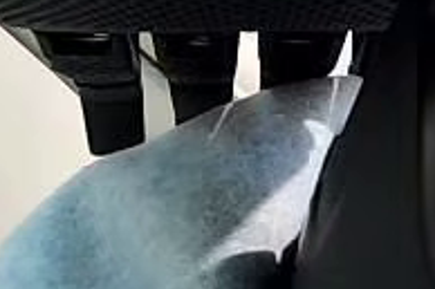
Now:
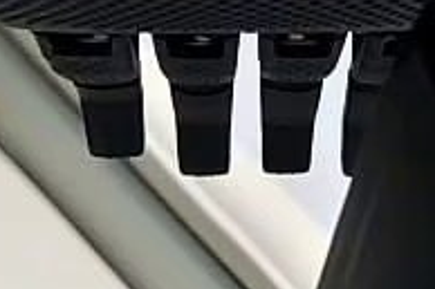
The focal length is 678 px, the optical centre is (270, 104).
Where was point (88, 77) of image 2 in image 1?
on the gripper
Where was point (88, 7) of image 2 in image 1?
on the gripper
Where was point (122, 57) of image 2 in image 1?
on the gripper
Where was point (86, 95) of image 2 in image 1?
on the gripper
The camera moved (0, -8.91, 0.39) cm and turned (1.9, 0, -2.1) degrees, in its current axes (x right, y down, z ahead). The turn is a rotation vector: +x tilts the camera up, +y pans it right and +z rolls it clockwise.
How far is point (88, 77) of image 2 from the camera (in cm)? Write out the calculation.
In image 1: it moves with the camera, so can't triangulate
Estimated depth ≈ 13.8 cm
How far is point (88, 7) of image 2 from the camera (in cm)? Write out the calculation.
In image 1: it moves with the camera, so can't triangulate
Estimated depth ≈ 8.7 cm
